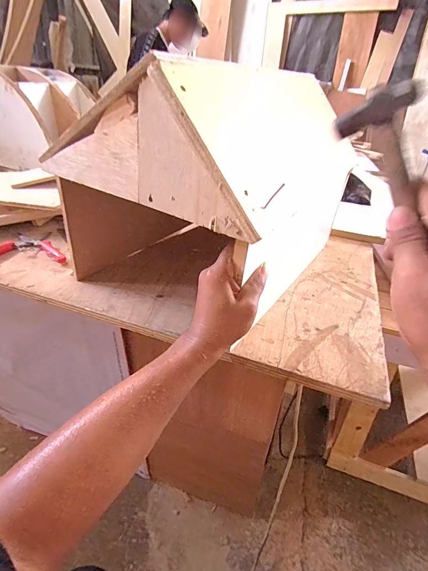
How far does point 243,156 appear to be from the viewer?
653 millimetres

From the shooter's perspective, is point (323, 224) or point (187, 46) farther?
point (187, 46)

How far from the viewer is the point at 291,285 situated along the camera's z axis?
1.952ft

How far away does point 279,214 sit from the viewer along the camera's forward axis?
0.71 meters

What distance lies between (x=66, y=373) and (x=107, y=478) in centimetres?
62.9

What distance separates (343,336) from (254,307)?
0.613 ft

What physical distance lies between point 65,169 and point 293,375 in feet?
1.30

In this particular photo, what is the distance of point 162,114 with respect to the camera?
12.49 inches

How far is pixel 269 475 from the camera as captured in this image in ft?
3.22

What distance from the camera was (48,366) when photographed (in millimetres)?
857

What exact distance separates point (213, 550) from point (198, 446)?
0.27 meters

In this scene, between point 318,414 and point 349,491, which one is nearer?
point 349,491

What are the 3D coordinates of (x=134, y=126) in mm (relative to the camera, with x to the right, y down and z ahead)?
(-84, -167, 344)

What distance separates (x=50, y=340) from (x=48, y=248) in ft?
0.96

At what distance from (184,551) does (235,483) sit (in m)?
0.22

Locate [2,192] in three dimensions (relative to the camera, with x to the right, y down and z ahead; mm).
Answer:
(-516, -226, 798)

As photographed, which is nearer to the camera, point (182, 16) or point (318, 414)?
point (318, 414)

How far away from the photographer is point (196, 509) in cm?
93.8

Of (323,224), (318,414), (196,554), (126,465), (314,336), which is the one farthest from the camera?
(318,414)

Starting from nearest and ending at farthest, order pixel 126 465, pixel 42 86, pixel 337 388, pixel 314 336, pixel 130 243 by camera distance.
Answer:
pixel 126 465
pixel 337 388
pixel 314 336
pixel 130 243
pixel 42 86

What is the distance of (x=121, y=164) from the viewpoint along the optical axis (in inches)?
14.75

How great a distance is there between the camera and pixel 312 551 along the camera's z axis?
86.6 centimetres

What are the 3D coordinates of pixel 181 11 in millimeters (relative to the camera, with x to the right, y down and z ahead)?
(-179, -1488, 1775)
